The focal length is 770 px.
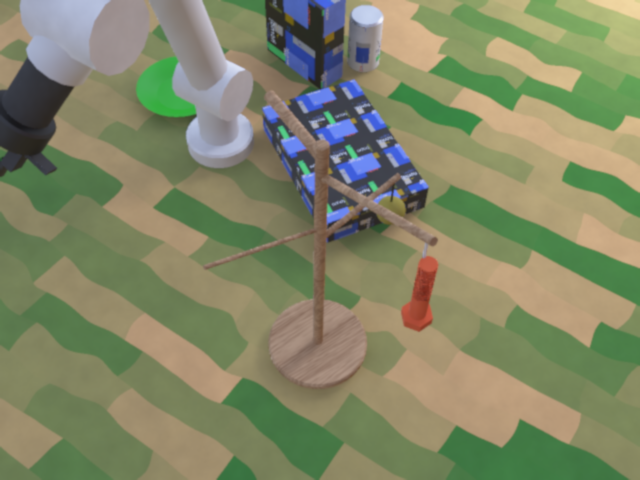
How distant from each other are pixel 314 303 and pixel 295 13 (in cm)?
63.3

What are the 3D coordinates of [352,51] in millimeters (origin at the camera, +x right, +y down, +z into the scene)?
(65, -378, 1539)

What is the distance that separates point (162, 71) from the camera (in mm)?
1551

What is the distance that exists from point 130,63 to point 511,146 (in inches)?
32.42

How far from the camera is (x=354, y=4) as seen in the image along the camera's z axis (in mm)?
1703

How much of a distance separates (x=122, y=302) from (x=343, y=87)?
1.901 feet

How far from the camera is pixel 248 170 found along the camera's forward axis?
4.648ft

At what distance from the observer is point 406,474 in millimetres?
1090

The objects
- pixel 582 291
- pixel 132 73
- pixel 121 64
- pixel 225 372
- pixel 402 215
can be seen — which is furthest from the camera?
pixel 132 73

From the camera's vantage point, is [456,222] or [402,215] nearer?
[402,215]

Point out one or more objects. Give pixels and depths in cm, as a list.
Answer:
- bolt [421,295]: 79.1 cm
- box [350,154]: 136.6 cm

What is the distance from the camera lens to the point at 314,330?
115.9 centimetres

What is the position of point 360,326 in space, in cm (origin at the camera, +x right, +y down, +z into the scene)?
(6.4, 13.7, 121.3)

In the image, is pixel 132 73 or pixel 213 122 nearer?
pixel 213 122

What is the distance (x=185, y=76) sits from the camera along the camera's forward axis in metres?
1.296

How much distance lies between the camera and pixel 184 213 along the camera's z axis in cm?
135.7

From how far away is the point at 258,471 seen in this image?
1090mm
